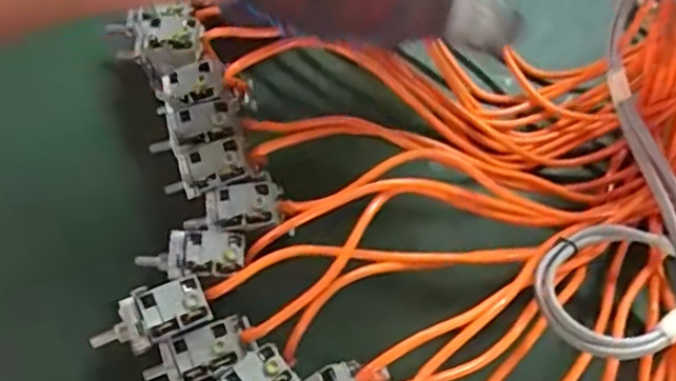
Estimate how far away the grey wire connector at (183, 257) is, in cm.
34.4
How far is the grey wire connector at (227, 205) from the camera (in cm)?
35.0
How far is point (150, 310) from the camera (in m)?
0.30
